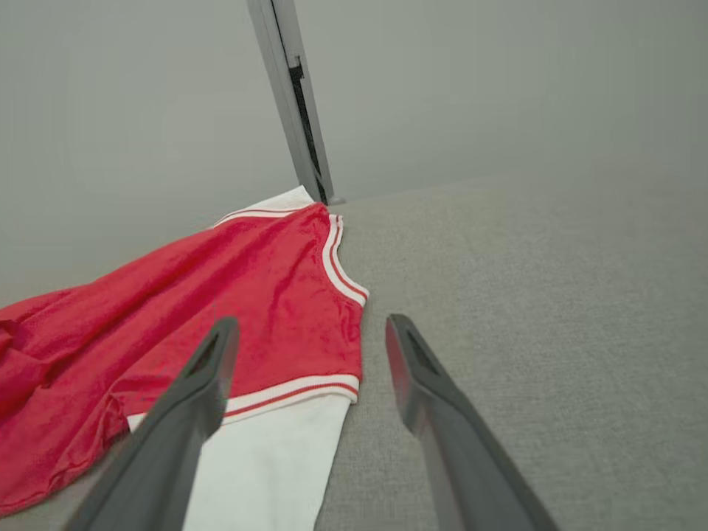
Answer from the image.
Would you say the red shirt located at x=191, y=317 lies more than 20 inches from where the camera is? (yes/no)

no

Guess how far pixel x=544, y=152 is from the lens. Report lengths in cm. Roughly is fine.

74 centimeters

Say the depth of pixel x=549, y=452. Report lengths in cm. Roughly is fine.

20 centimeters

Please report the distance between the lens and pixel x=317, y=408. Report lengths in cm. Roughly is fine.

22 centimeters

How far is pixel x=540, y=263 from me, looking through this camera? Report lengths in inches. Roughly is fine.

12 inches

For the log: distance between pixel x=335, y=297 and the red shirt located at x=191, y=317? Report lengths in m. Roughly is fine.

0.13 meters

